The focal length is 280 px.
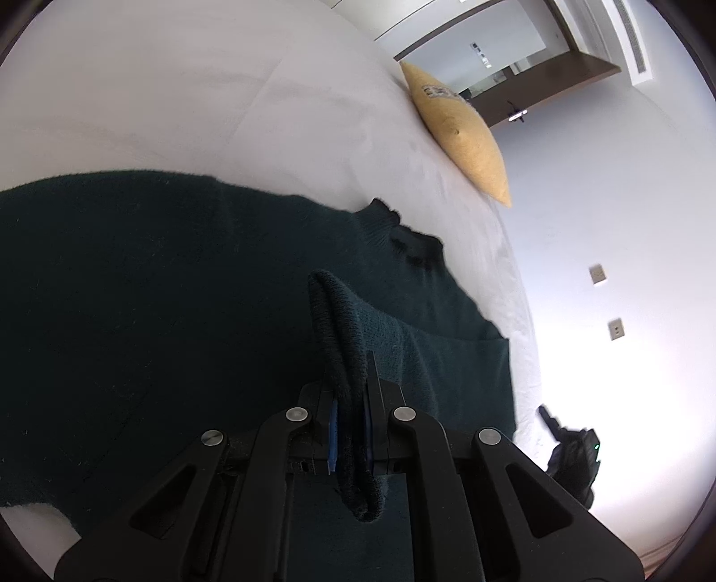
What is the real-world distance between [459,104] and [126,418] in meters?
0.83

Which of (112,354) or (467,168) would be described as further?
(467,168)

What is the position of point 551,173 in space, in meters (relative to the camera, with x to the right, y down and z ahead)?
(1.551, -0.892, 1.555)

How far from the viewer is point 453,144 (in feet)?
1.88

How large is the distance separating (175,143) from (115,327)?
0.545ft

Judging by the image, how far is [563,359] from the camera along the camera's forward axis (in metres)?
1.30

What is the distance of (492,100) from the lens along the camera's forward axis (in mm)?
1956

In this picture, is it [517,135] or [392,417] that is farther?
[517,135]

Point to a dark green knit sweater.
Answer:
(157, 287)

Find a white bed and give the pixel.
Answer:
[202, 99]

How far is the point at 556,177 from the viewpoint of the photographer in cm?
152.2

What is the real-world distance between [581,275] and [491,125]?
148.3 cm

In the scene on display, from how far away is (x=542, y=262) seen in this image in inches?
60.86

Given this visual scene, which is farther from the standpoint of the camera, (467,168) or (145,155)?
(467,168)

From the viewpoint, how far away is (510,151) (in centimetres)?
184.4

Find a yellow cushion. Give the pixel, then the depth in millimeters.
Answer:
(461,134), 557 millimeters

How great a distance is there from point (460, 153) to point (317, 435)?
70.6 centimetres

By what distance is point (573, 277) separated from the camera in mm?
1354

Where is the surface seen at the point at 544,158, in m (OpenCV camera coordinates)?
(1.556, -1.047, 1.605)

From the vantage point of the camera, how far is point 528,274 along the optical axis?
160.7 centimetres
